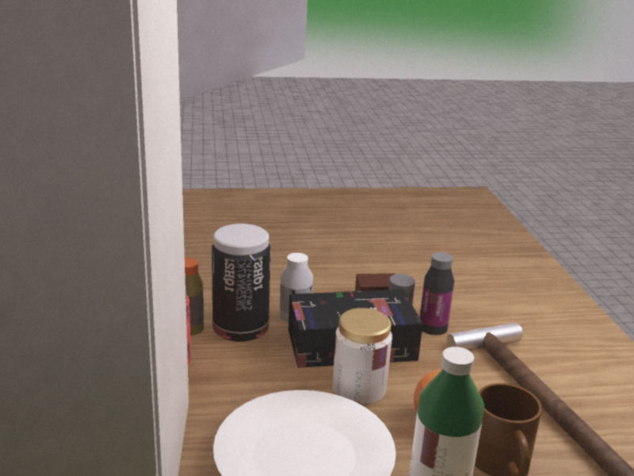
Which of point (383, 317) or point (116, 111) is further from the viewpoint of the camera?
point (383, 317)

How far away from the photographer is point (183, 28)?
4510 mm

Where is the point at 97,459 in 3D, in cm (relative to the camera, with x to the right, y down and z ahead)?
(-19.3, 19.5, 65.7)

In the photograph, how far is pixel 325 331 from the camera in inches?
39.20

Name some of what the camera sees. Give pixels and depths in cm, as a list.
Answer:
- jar [241,282]: 101.8 cm

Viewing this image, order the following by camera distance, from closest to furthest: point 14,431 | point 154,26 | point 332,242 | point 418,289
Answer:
point 154,26 < point 14,431 < point 418,289 < point 332,242

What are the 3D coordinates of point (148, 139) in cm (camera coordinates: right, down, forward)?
(-12.7, -7.4, 56.5)

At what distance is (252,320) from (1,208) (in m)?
0.535

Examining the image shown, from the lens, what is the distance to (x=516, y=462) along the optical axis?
0.831 metres

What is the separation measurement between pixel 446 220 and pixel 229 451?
79.9 cm

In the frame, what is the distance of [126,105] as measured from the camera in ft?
1.729

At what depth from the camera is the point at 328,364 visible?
3.344 feet

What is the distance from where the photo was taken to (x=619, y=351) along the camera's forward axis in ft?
3.574

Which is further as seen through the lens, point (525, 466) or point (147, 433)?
point (525, 466)

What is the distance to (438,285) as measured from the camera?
107.2 cm

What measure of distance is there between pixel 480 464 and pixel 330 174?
276.4 cm

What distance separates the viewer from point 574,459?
87.3cm

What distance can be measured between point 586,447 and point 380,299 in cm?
33.7
